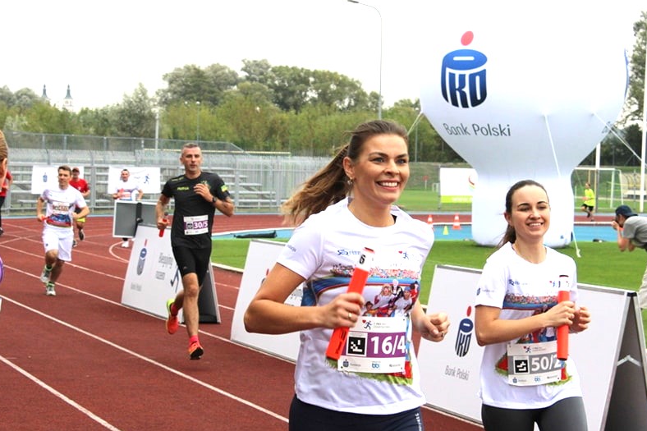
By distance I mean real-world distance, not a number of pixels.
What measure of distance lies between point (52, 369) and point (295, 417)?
734 centimetres

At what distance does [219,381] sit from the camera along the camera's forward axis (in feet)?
34.0

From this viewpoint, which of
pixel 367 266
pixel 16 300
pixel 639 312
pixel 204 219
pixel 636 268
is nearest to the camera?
pixel 367 266

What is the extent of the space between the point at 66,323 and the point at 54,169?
2712 cm

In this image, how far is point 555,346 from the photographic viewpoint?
5.17 metres

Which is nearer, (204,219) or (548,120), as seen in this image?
(204,219)

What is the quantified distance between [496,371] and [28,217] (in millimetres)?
37669

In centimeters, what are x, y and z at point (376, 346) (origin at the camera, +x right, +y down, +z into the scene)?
(19, 47, 382)

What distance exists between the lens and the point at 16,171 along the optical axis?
44407 millimetres

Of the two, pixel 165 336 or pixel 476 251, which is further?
pixel 476 251

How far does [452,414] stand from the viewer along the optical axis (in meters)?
8.96

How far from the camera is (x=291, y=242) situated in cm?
387

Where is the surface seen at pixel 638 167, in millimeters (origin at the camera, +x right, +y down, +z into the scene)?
(23438, -3606, 79364)

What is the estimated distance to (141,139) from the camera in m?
48.8

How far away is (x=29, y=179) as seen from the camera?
45.0 meters

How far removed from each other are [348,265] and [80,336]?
32.1ft

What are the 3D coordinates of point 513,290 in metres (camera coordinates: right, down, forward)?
(0.92, 0.36, 5.17)

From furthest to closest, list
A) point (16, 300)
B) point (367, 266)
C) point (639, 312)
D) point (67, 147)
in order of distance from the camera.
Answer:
1. point (67, 147)
2. point (16, 300)
3. point (639, 312)
4. point (367, 266)

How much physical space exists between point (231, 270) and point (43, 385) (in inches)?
449

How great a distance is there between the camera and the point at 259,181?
51.3 m

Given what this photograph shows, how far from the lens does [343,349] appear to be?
147 inches

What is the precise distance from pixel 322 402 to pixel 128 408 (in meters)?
5.54
